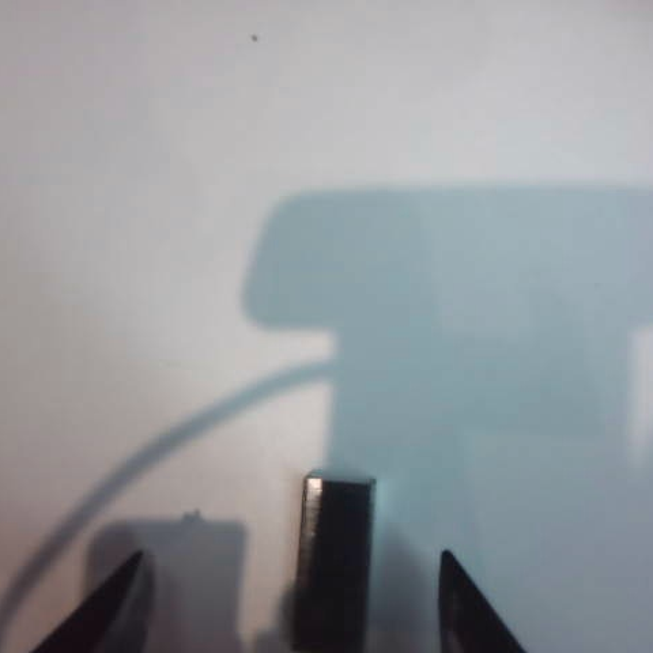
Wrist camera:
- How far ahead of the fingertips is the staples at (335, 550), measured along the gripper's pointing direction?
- 0.4in
